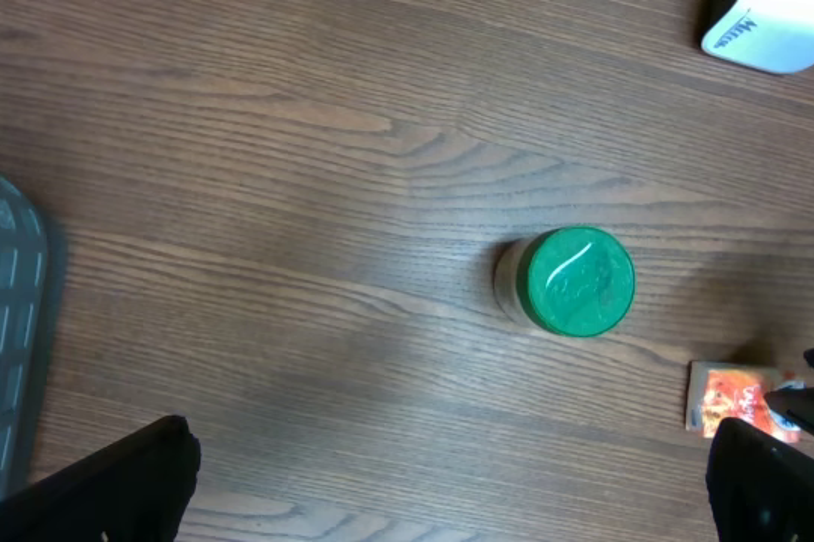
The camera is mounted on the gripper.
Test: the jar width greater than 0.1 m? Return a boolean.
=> False
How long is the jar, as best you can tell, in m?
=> 0.092 m end to end.
